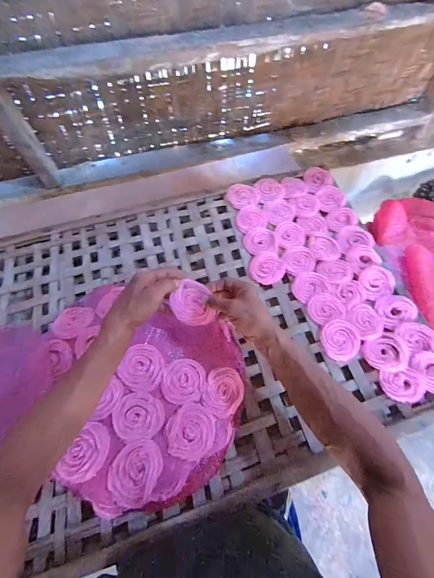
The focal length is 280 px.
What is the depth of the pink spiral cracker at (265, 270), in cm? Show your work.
Edge pixels: (248, 268), (285, 268)
Physical size ~ 8.0 cm
Size in the image = 285 - 248 = 37 px
Distance from the camera = focal length * physical size / size in the image = 280 * 8.0 / 37 = 60.5 cm
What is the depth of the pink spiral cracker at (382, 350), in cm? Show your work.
Edge pixels: (361, 352), (409, 353)
Physical size ~ 8.8 cm
Size in the image = sqrt((409 - 361)**2 + (353 - 352)**2) = 48 px
Distance from the camera = focal length * physical size / size in the image = 280 * 8.8 / 48 = 51.3 cm
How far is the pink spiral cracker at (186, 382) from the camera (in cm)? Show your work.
Edge pixels: (183, 359), (183, 404)
Physical size ~ 7.6 cm
Size in the image = 404 - 359 = 45 px
Distance from the camera = focal length * physical size / size in the image = 280 * 7.6 / 45 = 47.3 cm
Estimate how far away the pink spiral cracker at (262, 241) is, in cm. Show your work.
Edge pixels: (242, 241), (276, 241)
Physical size ~ 7.6 cm
Size in the image = 276 - 242 = 34 px
Distance from the camera = focal length * physical size / size in the image = 280 * 7.6 / 34 = 62.6 cm
